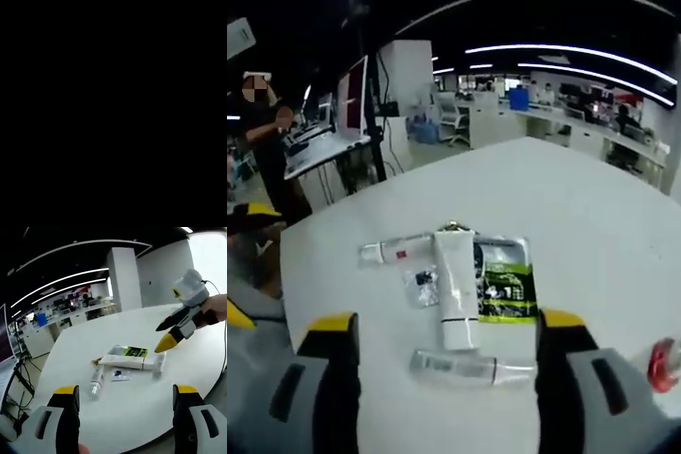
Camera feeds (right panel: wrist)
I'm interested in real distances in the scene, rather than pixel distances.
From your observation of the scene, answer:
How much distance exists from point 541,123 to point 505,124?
75.8cm

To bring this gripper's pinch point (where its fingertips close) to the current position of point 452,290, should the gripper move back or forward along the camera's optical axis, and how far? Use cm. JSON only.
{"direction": "forward", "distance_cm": 9.6}

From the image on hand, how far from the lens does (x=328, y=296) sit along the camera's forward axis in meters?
0.244

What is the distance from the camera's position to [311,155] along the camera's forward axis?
44.6 cm

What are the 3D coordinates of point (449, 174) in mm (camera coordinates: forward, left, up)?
(555, 12, 150)

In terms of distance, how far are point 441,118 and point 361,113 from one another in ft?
10.728

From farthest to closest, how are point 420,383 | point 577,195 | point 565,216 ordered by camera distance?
point 577,195, point 565,216, point 420,383

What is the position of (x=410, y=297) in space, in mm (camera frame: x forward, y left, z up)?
(250, 57, -95)

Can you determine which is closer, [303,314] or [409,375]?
[409,375]

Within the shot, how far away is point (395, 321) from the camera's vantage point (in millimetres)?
222

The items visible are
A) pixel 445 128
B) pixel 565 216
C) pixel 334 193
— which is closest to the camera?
pixel 565 216

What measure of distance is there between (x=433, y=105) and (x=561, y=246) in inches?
148.57

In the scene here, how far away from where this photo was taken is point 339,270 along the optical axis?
28.6 cm

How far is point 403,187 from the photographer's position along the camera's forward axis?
506 mm

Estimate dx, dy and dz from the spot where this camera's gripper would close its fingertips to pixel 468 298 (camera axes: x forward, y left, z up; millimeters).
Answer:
(89, -11, -27)

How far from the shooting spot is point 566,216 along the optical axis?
380 millimetres

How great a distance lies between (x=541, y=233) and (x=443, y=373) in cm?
28.4

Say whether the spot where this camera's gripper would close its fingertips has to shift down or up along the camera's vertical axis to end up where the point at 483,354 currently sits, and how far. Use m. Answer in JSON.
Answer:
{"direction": "down", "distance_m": 0.087}

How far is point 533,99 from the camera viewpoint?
4228 mm

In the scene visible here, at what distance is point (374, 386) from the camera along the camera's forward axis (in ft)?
0.497

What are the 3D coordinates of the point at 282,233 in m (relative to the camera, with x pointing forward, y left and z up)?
(0.366, 0.438, -0.019)

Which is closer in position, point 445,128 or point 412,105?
point 445,128

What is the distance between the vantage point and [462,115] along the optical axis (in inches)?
115.47

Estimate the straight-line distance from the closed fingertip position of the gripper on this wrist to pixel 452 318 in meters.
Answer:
0.082

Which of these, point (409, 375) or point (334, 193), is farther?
point (334, 193)

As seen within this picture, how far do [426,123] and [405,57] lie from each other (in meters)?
1.999

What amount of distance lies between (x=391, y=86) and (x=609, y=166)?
4.447 meters
